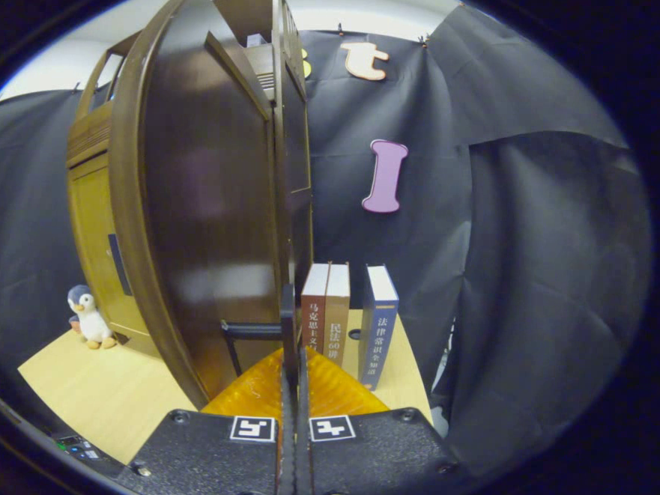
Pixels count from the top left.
Between the surface at column 119, row 133 and the surface at column 428, row 306, how far is it?
Options: 108.5 cm | 190.9 cm
=> 108.5 cm
The surface at column 461, row 313 is it farther from camera than the surface at column 97, row 327?
Options: No | Yes
=> Yes
Tell me the distance between the camera and the surface at column 355, row 271.
Options: 166.7 cm | 521.6 cm | 94.3 cm | 294.9 cm
=> 94.3 cm
Along the viewing direction, how far away is the surface at column 428, row 306?
Options: 95.0 cm | 170.6 cm | 306.1 cm
=> 95.0 cm
In this picture, how far from the camera is the surface at column 200, row 118?
Options: 15.4 cm | 10.3 cm | 23.0 cm
=> 10.3 cm
At what distance from the camera does the surface at column 119, row 133 appear?
Options: 18.0 cm | 32.9 cm | 9.9 cm | 5.4 cm
=> 5.4 cm
How far off is the surface at column 179, row 365 from whoever took this picture?
Options: 9.0 cm | 63.0 cm | 32.9 cm | 17.2 cm
=> 9.0 cm
